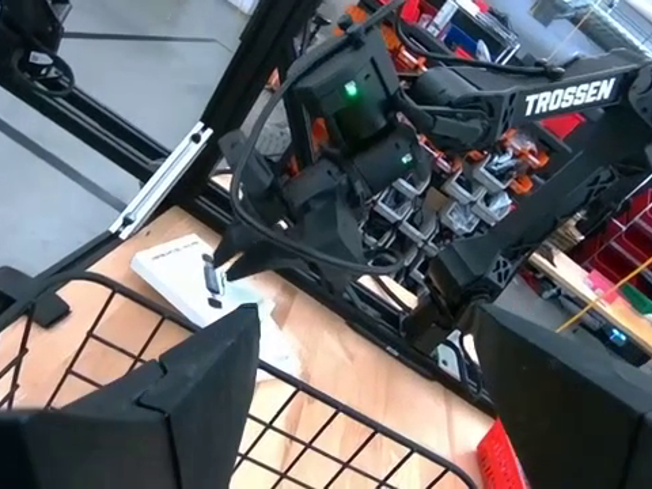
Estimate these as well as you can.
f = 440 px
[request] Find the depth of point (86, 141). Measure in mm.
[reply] 517 mm, roughly.
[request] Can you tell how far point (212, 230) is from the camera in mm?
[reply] About 533 mm from the camera.
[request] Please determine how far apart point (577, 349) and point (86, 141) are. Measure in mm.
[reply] My estimate is 566 mm.
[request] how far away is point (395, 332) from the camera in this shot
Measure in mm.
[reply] 574 mm.
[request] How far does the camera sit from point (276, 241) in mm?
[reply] 347 mm, roughly.
